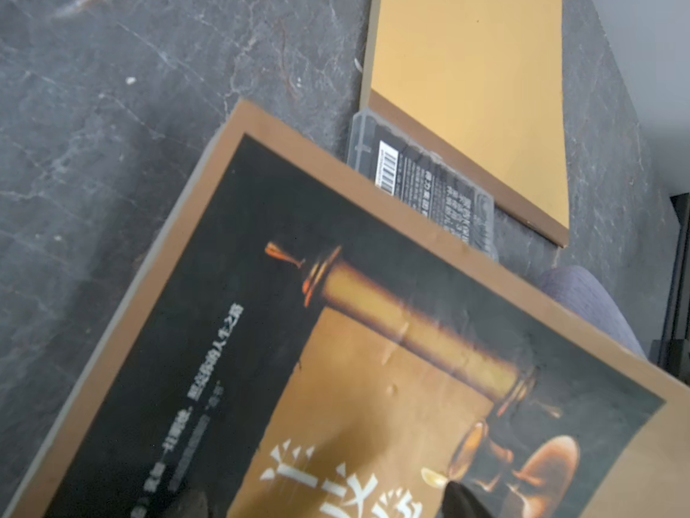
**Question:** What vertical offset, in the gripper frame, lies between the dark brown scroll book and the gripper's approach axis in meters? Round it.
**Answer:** Just 0.03 m up.

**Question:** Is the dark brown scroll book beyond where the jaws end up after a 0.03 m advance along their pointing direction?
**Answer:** no

